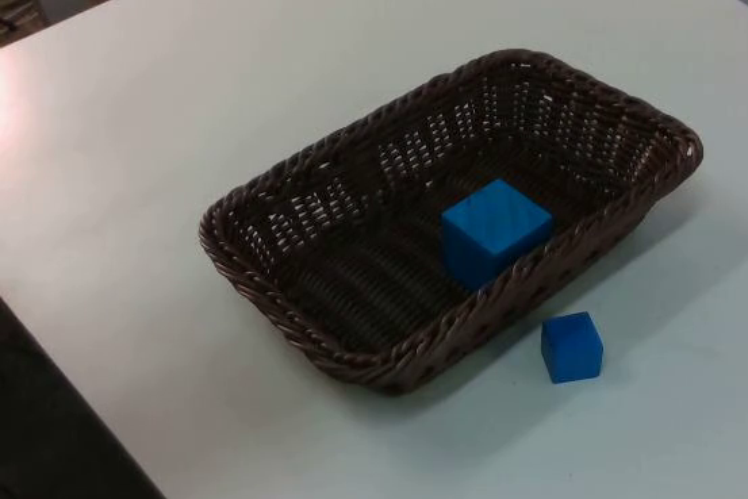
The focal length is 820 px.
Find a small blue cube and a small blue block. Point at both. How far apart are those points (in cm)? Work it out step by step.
Small blue cube: pixel (491, 227), depth ≈ 50.1 cm
Small blue block: pixel (572, 349), depth ≈ 48.2 cm
Gap across the image ≈ 8.7 cm
Depth gap = 50.1 - 48.2 = 1.9 cm
Total distance = √(gap across the image² + depth gap²) = √(8.7² + 1.9²) = 8.9 cm
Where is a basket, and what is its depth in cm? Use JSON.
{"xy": [326, 241], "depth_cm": 57.9}
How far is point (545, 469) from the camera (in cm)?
46.0
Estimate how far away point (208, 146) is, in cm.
69.5
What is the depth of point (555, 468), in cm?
46.0
